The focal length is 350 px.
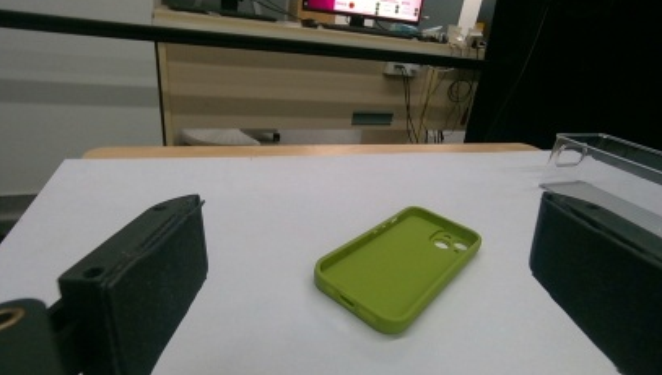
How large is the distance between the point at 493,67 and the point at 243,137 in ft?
4.202

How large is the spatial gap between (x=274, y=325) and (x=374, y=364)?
0.062 metres

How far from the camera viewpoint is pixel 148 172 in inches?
14.49

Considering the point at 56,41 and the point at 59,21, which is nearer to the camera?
the point at 59,21

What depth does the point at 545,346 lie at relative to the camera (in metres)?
0.220

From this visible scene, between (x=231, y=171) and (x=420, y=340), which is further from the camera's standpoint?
(x=231, y=171)

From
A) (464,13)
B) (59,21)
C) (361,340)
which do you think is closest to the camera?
(361,340)

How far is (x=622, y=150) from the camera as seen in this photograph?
17.83 inches

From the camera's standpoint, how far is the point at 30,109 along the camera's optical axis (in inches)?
46.03

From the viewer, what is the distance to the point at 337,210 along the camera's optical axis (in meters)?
0.347

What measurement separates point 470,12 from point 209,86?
1.766m

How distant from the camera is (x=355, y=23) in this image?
72.90 inches

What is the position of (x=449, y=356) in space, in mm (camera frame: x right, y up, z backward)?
(69, -98, -204)

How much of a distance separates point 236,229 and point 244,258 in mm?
40

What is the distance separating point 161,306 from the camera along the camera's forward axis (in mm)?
72

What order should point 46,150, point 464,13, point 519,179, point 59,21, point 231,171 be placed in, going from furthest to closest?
point 464,13, point 46,150, point 59,21, point 519,179, point 231,171

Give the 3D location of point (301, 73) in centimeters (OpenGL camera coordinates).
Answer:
(-12.3, 47.6, -146.9)

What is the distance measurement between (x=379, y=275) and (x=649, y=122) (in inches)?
45.43

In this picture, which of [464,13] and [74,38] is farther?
[464,13]

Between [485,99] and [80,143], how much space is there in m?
1.647

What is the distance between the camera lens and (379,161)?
0.485m

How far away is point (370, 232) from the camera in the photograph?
0.299m

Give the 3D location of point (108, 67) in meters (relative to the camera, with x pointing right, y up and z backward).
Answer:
(-0.770, 0.416, -1.200)
